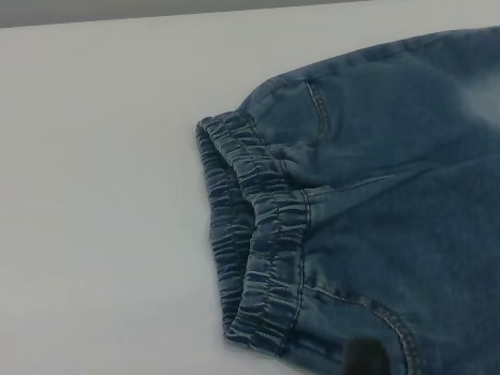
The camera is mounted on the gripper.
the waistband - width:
8 cm
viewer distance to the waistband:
49 cm
